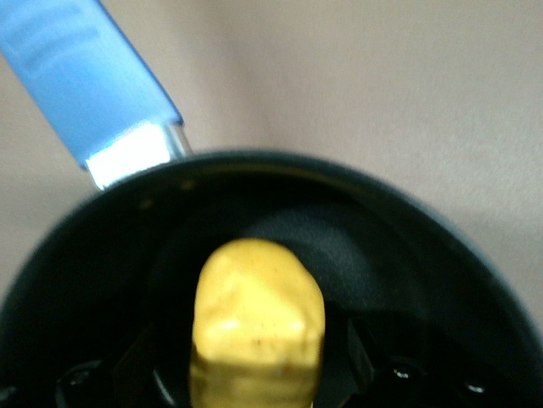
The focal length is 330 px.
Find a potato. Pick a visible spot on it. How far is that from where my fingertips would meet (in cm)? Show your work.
Where the fingertips would meet: at (251, 325), depth ≈ 16.4 cm
Potato: at (256, 315), depth ≈ 12.3 cm
Forward = object depth - fingertip depth = 12.3 - 16.4 = -4.1 cm
Right of the fingertips ≈ 0.4 cm
Down from the fingertips ≈ -1.8 cm
Straight-line distance = √(forward² + right² + down²) = √((-4.1)² + 0.4² + (-1.8)²) = 4.5 cm
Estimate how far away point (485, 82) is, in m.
0.16
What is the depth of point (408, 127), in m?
0.16
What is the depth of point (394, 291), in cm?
15.5
